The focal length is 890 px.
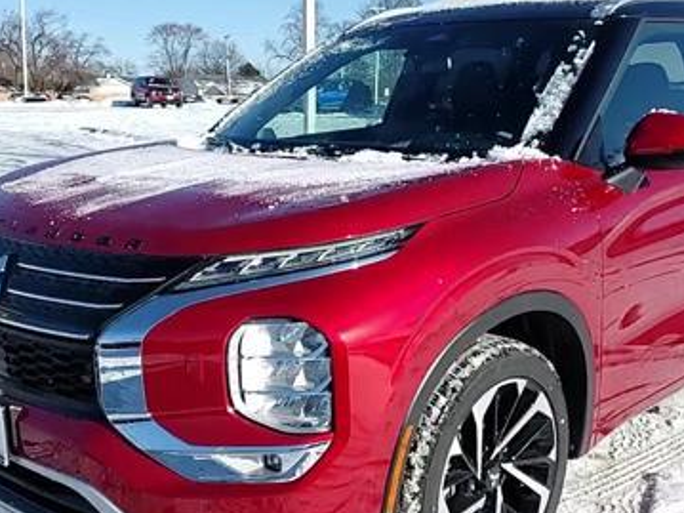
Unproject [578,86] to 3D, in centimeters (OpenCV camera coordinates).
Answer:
(77, -55, 298)

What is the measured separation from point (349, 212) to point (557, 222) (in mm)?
721

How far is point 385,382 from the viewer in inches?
82.1

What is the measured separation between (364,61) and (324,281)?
198 centimetres

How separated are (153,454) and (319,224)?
0.68 meters

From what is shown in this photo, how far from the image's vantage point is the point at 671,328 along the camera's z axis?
3.21m

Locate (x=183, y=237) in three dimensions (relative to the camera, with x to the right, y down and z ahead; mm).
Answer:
(-389, -46, 2193)

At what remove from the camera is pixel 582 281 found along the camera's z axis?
2707 mm

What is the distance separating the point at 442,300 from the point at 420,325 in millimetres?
104

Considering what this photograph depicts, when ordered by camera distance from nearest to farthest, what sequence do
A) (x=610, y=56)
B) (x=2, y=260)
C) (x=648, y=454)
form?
(x=2, y=260) < (x=610, y=56) < (x=648, y=454)

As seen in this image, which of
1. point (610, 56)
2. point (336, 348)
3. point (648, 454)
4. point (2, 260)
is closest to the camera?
point (336, 348)

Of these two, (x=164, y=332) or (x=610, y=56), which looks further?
(x=610, y=56)

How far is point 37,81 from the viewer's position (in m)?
76.5

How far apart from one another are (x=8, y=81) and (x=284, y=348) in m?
84.0

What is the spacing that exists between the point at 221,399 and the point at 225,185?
0.77 meters

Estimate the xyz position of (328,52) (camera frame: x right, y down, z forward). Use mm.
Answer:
(-62, -913, 4086)

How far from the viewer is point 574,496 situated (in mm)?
3248

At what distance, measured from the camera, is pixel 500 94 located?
3110mm

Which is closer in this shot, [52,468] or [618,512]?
[52,468]

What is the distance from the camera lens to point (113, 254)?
2221mm

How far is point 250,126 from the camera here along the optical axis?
380cm

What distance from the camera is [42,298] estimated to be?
2.24 meters

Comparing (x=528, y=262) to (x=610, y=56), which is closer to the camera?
(x=528, y=262)
